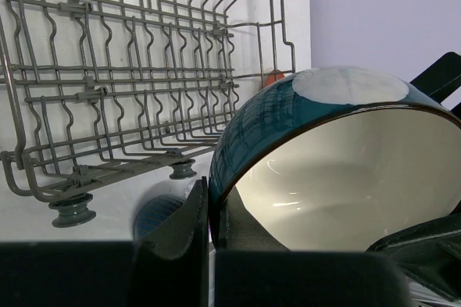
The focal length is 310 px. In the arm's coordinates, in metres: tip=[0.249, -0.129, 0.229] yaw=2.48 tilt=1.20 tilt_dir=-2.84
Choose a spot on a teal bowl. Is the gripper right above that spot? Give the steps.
Teal bowl: pixel (350, 172)
Where the gripper would land: (29, 166)
Error right in the image ≈ 0.058 m
Error up in the image ≈ 0.006 m
Image right, in the arm's axes = (cos(yaw), sin(yaw)) = (cos(2.48), sin(2.48)) = (-0.789, 0.614)
Image up, in the arm's axes = (-sin(yaw), cos(yaw)) = (-0.614, -0.789)
Move = error right × image right + error up × image up = 0.058 × (-0.789, 0.614) + 0.006 × (-0.614, -0.789) = (-0.049, 0.031) m
Target = tip + move = (0.249, -0.129) + (-0.049, 0.031) = (0.200, -0.098) m
Distance to move = √((-0.049)² + 0.031²) = 0.058 m
Lined up (within 0.02 m)? 0.058 ≥ 0.02, so no
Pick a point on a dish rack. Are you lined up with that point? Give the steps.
Dish rack: pixel (139, 101)
Where the gripper would land: (29, 166)
Error right in the image ≈ 0.117 m
Error up in the image ≈ 0.072 m
Image right, in the arm's axes = (cos(yaw), sin(yaw)) = (cos(2.48), sin(2.48)) = (-0.789, 0.614)
Image up, in the arm's axes = (-sin(yaw), cos(yaw)) = (-0.614, -0.789)
Move = error right × image right + error up × image up = 0.117 × (-0.789, 0.614) + 0.072 × (-0.614, -0.789) = (-0.137, 0.015) m
Target = tip + move = (0.249, -0.129) + (-0.137, 0.015) = (0.112, -0.114) m
Distance to move = √((-0.137)² + 0.015²) = 0.138 m
Lined up (within 0.02 m)? 0.138 ≥ 0.02, so no
